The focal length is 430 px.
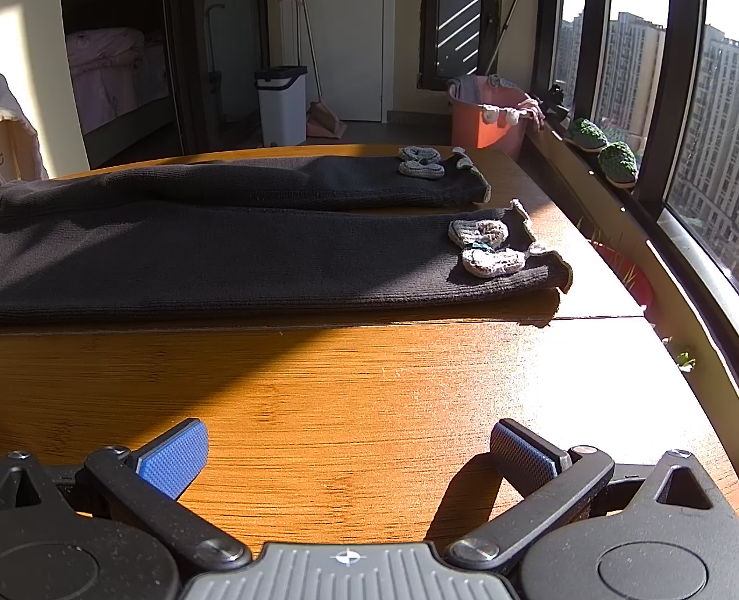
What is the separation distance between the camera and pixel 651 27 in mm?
1043

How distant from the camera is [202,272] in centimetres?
22.9

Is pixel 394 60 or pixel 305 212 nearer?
pixel 305 212

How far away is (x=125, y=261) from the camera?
0.237 m

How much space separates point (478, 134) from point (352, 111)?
86.9 centimetres

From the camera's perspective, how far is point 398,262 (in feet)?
0.782

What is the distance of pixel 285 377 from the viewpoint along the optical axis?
0.592ft

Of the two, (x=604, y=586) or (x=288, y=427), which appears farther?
(x=288, y=427)

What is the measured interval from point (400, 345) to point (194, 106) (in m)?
1.707

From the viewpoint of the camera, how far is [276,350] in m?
0.192

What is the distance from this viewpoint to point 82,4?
1.190 metres

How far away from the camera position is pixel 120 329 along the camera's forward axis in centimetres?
20.0

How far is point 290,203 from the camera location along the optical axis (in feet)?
0.958

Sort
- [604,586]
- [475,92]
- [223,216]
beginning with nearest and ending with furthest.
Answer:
[604,586], [223,216], [475,92]

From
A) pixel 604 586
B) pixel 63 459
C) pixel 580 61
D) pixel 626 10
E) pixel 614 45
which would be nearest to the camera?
pixel 604 586

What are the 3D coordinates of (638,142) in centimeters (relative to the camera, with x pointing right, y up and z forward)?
(96.6, 57.3, 127.1)

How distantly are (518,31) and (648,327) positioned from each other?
7.966 ft

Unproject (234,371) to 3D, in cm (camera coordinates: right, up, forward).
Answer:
(-5.9, -3.1, 18.2)

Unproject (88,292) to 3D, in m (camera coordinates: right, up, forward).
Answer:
(-0.162, 0.006, 0.214)

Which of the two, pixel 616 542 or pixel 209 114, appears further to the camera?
pixel 209 114

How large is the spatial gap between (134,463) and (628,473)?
0.381 ft

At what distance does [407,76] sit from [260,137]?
911 millimetres

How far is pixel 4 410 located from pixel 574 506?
0.758 ft
